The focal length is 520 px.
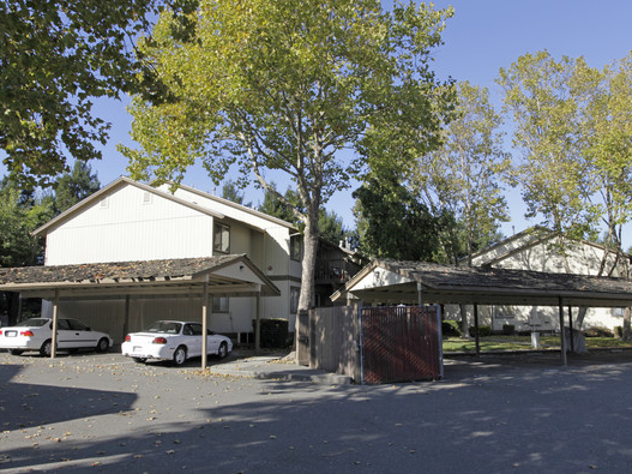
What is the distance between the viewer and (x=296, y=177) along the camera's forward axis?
63.7 feet

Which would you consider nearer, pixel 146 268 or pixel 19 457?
pixel 19 457

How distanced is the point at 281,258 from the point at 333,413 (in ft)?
64.0

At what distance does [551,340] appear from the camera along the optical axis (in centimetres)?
3185

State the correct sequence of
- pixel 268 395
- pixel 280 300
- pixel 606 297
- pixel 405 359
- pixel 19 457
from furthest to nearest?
pixel 280 300 > pixel 606 297 > pixel 405 359 > pixel 268 395 > pixel 19 457

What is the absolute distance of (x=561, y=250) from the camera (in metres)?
27.6

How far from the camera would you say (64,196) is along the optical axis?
46304 mm

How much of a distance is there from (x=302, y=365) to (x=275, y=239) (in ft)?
41.0

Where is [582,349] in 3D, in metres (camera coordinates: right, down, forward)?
(12.02, 5.09, 23.00)

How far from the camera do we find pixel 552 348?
26.0 m

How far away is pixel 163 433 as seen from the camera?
24.9ft

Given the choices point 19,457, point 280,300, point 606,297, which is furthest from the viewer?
point 280,300

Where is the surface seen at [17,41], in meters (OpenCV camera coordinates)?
(-4.41, -2.89, 7.82)

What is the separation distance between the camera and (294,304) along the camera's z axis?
29.0 meters

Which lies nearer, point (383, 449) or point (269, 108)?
point (383, 449)

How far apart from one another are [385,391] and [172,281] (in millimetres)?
8365

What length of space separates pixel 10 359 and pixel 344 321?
42.3 feet

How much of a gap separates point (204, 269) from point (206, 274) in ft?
0.56

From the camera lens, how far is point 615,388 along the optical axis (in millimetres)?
12024

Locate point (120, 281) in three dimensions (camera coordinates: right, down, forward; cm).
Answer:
(-659, 150, 1774)

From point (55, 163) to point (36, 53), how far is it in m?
1.92

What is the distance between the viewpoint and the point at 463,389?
12.0 metres

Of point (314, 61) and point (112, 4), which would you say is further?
point (314, 61)
